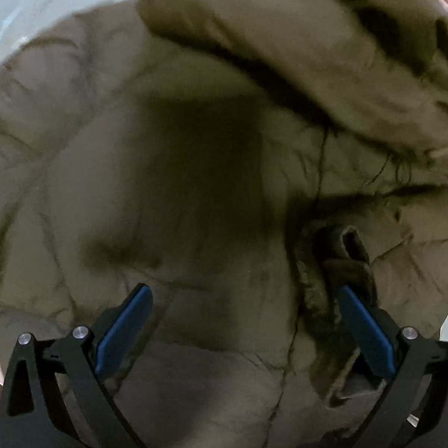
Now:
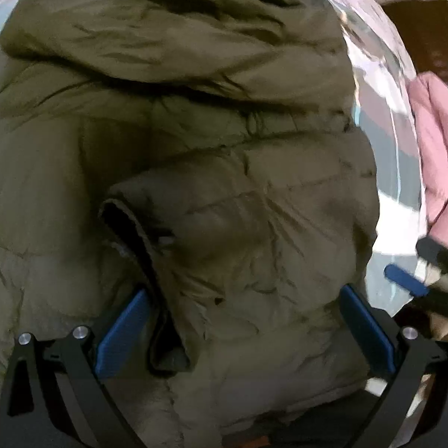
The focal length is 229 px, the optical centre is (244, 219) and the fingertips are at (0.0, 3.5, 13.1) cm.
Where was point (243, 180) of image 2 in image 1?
[396, 233]
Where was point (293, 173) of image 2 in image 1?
[429, 230]
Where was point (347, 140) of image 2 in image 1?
out of view
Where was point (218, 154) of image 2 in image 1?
[382, 204]
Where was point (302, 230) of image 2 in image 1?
[423, 281]
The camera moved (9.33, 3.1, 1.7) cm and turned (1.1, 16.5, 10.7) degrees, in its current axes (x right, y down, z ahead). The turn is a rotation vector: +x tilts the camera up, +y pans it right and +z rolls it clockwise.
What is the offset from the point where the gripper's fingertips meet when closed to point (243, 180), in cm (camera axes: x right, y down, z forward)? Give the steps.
Match in image 1: (396, 233)
Lens distortion: too large to triangulate
Depth by eye: about 20.3 cm
Right of the camera = (x - centre x) * depth / focal length = (243 - 244) * 20.3 / 229 = -0.1 cm
Down from the camera = (y - centre y) * depth / focal length = (180 - 219) * 20.3 / 229 = -3.5 cm
From the fingertips = (right, down, depth) - fingertips = (-0.1, -3.5, 20.3) - (0.0, 3.5, 13.1) = (-0.1, -7.0, 7.2) cm
Between the fingers? no
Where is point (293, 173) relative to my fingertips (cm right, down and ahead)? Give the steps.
Match in image 1: (429, 230)
Lens distortion: too large to triangulate
Depth by eye: about 22.9 cm
Right of the camera: about 5.0 cm
Down from the camera: about -4.8 cm
From the fingertips = (right, down, depth) - fingertips = (5.0, -4.8, 22.9) - (0.0, 3.5, 13.1) = (5.0, -8.3, 9.8) cm
Between the fingers? no
